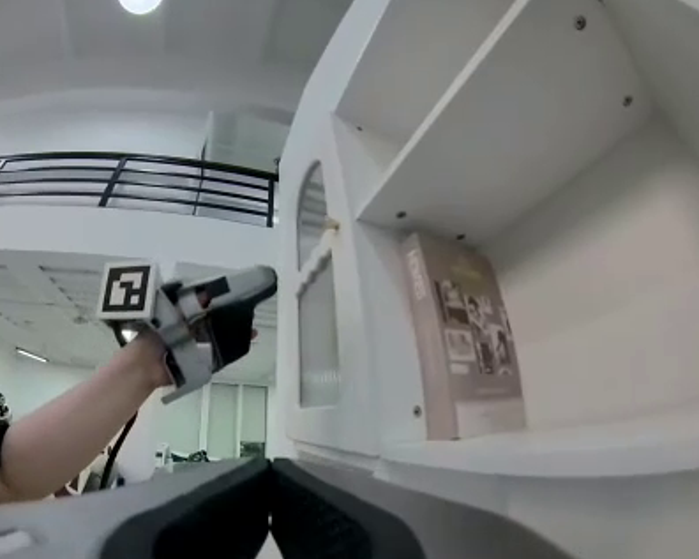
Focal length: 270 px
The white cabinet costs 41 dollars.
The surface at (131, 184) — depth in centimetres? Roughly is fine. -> About 193 cm
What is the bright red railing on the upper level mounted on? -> The railing is black, not red, and it runs along the top of a white wall.
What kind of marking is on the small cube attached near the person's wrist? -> It has a black and white square marker pattern, like a simple blocky code.
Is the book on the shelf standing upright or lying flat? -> Standing upright
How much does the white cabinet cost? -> 41 dollars
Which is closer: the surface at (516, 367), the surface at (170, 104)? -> The surface at (516, 367)
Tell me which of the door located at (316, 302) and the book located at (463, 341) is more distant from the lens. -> The door
